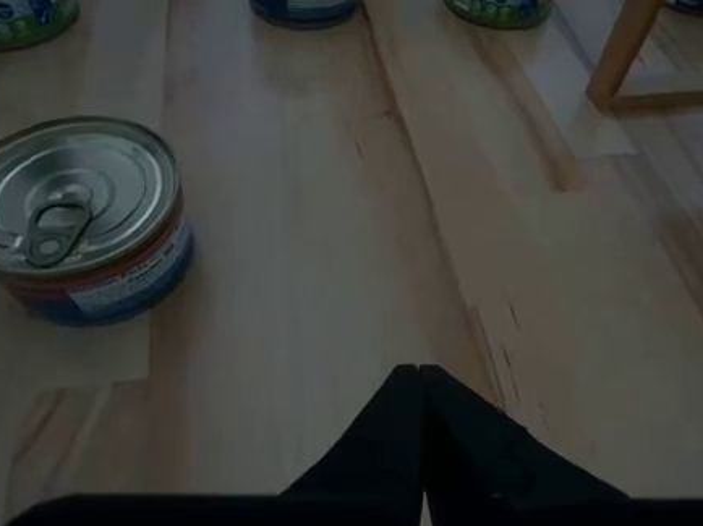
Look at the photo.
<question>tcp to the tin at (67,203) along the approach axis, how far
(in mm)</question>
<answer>108mm</answer>
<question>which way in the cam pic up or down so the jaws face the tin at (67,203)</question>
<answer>Up</answer>
